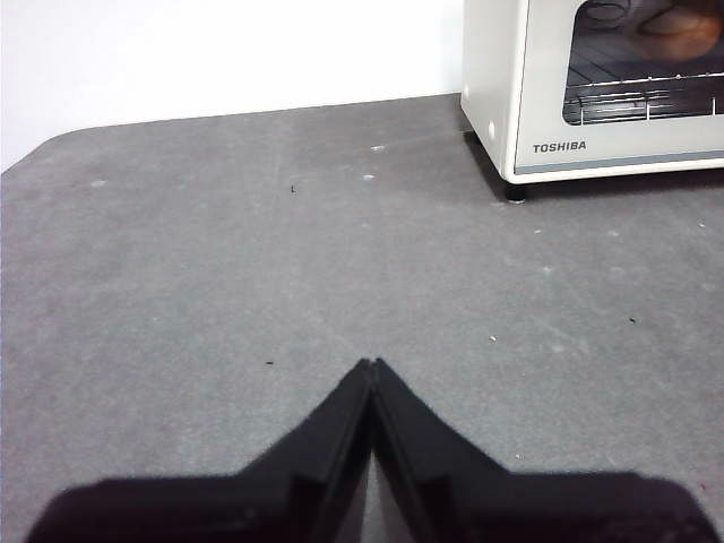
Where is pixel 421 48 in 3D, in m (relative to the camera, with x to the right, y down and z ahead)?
(0.069, -0.304, 0.699)

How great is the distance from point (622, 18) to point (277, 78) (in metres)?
0.475

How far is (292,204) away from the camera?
47.5 centimetres

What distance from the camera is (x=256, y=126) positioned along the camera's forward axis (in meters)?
0.674

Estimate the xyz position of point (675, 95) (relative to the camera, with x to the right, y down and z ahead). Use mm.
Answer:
(227, -131, 383)

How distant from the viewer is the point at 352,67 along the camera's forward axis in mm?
706

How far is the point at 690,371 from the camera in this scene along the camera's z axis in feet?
0.890

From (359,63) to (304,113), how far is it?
0.101 metres

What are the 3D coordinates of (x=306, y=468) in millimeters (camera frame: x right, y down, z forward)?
(-10, 30, 80)

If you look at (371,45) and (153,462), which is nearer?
(153,462)

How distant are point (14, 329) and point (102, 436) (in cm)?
13.7

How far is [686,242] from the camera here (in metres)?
0.371

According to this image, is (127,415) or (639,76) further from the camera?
(639,76)

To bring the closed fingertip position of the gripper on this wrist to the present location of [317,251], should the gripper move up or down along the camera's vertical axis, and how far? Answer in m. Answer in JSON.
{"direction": "up", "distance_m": 0.046}

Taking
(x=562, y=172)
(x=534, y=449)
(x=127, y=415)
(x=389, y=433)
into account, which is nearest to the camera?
(x=389, y=433)

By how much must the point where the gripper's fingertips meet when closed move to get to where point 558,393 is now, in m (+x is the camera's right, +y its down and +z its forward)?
(0.096, 0.033, 0.144)

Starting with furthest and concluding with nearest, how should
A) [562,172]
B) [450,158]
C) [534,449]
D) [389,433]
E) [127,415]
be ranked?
1. [450,158]
2. [562,172]
3. [127,415]
4. [534,449]
5. [389,433]

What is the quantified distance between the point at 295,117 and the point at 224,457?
53.5 cm

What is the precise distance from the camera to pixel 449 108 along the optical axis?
673 mm

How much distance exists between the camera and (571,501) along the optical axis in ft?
0.174

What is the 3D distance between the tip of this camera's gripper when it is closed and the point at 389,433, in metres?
0.031

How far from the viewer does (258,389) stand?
0.937 feet

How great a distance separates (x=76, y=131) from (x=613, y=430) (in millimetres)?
756

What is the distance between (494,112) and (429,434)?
38.9 cm

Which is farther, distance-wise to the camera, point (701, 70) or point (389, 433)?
point (701, 70)

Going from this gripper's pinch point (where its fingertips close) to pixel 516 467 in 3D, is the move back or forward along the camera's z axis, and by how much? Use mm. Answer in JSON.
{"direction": "forward", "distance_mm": 110}

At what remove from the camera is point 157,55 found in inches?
26.79
